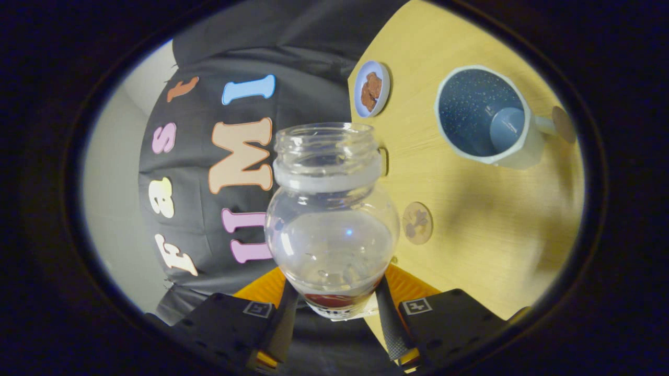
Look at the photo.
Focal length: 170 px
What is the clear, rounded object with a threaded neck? An open jar or bottle
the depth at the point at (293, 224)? 71 millimetres or so.
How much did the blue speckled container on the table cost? The photo doesn't show a price, so I can't tell what it cost.
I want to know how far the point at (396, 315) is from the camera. It's roughly 61 millimetres from the lens.
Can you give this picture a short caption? Gripper holding an open clear container near a light wooden table
